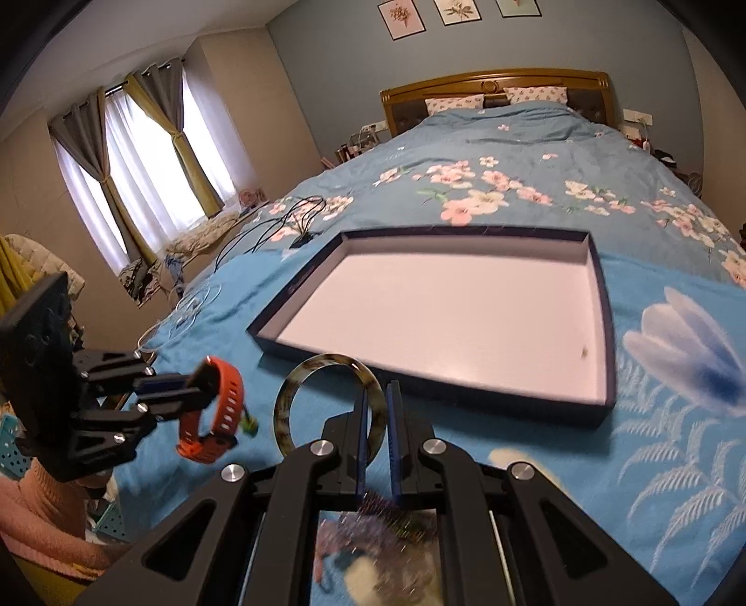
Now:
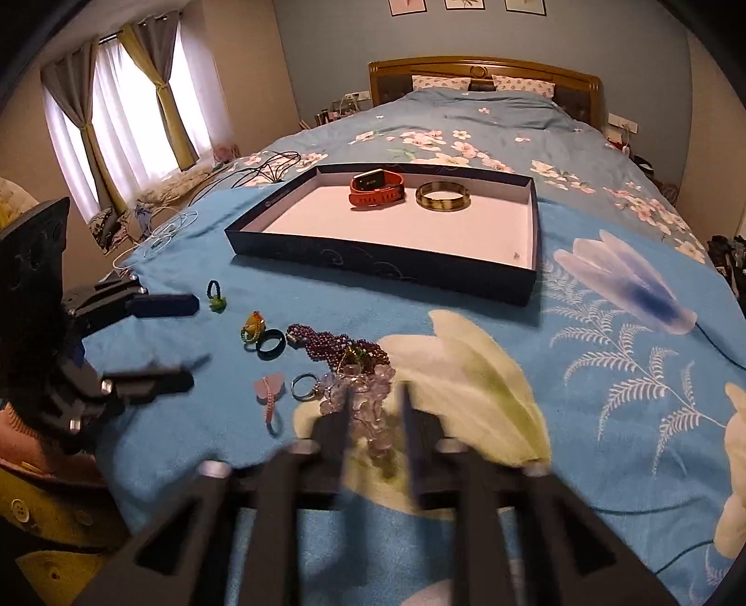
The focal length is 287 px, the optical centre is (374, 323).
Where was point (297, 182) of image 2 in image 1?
[322, 255]
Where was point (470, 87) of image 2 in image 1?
[484, 104]
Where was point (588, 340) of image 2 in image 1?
[658, 458]
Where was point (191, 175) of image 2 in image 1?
[218, 222]
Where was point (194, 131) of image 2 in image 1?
[216, 177]
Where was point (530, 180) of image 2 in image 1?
[586, 231]
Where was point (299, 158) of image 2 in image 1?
[324, 203]
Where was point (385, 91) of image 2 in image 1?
[401, 119]
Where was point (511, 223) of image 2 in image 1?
[573, 298]
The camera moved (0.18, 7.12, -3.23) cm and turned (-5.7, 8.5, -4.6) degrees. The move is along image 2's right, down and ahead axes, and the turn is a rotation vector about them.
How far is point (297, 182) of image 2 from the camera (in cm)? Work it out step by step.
Same point in image 1: (322, 255)
Lens distortion: too large to triangulate
Depth ≈ 35.0 cm
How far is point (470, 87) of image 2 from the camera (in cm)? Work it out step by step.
Same point in image 1: (484, 104)
Lens distortion: too large to triangulate
Depth ≈ 141.9 cm
